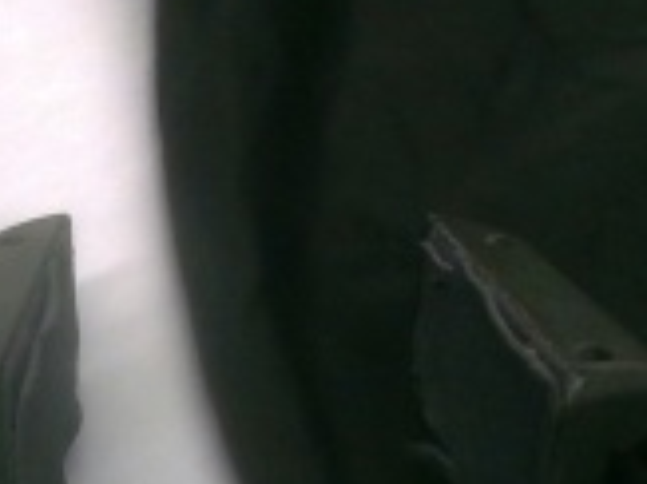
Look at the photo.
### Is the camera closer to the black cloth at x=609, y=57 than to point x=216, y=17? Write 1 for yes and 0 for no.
0

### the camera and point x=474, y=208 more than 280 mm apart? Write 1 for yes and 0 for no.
0

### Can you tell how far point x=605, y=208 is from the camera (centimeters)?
12.3 cm

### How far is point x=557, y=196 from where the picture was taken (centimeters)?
12.2 cm

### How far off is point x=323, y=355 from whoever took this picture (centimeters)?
9.8 cm

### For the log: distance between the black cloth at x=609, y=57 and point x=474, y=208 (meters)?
0.041 m

